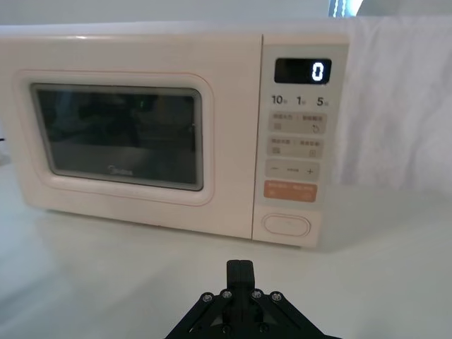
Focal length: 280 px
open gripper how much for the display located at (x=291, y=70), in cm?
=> Around 2.3 cm.
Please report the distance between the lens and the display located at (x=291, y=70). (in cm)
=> Around 26.8 cm.
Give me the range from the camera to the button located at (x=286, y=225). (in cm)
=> Around 33.6 cm.
